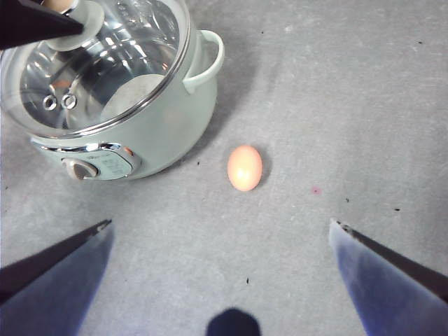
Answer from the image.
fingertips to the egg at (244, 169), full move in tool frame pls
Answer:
right 0.018m, down 0.064m, forward 0.229m
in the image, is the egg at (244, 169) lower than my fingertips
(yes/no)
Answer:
no
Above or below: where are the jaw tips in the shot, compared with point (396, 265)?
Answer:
above
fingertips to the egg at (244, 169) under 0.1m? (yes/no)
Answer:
no
